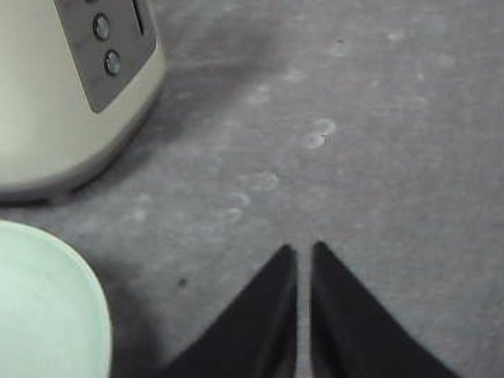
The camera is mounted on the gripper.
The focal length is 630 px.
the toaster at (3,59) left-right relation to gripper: left
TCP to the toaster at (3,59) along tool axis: 17.5 centimetres
